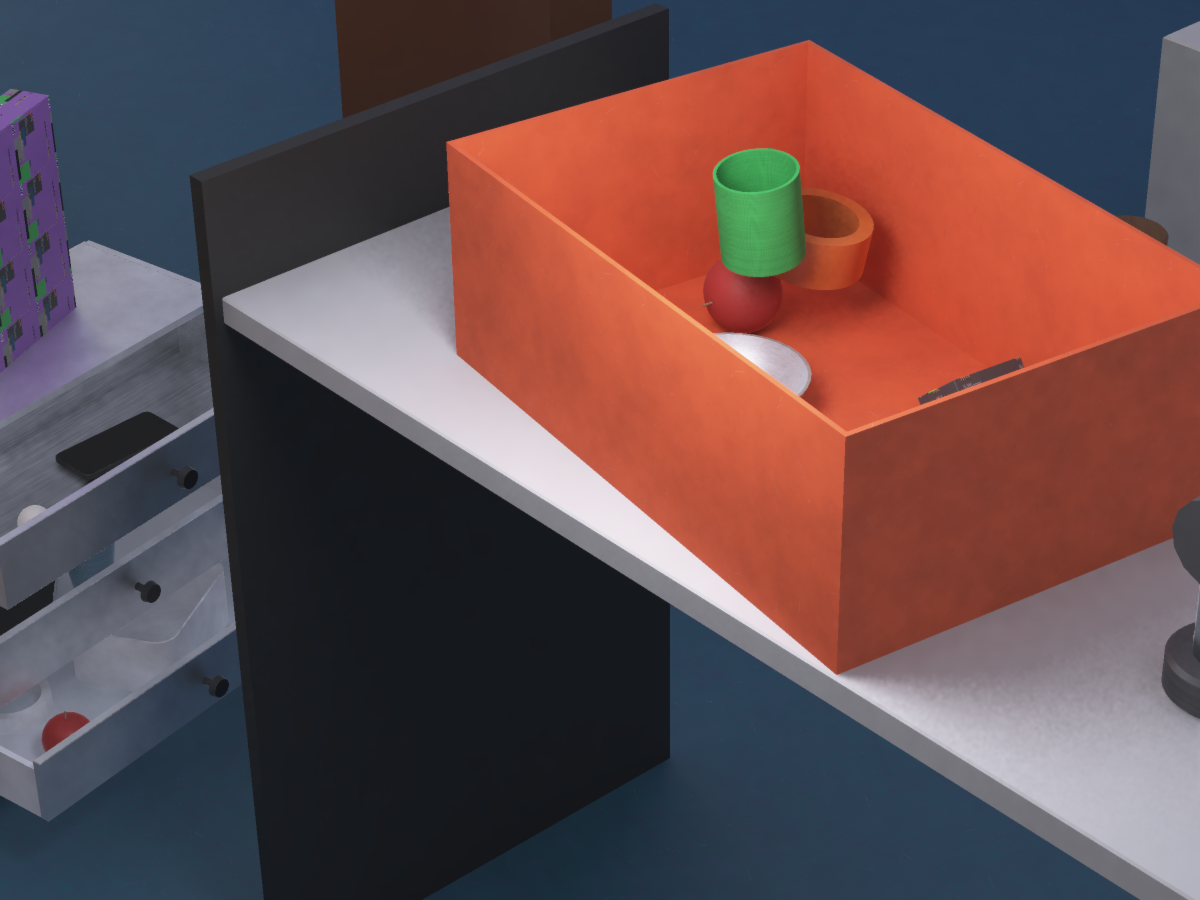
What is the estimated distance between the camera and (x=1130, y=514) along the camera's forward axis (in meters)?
2.310

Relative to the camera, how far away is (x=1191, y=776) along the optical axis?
2088 millimetres

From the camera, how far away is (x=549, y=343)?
8.066 ft

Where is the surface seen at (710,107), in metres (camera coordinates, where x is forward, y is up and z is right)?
(2.658, 0.324, 0.105)

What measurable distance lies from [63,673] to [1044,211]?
157.7 cm

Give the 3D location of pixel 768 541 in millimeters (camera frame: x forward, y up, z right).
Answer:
(2230, -73, 134)

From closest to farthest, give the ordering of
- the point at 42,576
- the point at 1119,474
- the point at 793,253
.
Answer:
the point at 1119,474 → the point at 793,253 → the point at 42,576

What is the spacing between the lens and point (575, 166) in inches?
102.43

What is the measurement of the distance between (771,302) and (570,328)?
10.78 inches

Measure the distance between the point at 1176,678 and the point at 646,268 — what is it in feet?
2.526

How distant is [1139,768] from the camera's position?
6.879 feet

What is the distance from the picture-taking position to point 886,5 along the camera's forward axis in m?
5.525

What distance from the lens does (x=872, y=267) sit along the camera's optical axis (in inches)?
106.61

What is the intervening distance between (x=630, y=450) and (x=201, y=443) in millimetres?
1039

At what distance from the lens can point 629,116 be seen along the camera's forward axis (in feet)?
8.562

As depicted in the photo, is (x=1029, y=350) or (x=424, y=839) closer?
(x=1029, y=350)

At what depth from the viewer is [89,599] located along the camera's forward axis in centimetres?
336.1

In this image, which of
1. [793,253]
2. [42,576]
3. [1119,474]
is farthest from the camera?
[42,576]

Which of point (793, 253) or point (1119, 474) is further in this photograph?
point (793, 253)

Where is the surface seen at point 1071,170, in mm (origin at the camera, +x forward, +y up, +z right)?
(4902, 488, 823)

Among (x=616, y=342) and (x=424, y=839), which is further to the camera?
(x=424, y=839)

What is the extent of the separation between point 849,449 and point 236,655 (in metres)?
1.530

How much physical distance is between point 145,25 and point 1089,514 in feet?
11.723
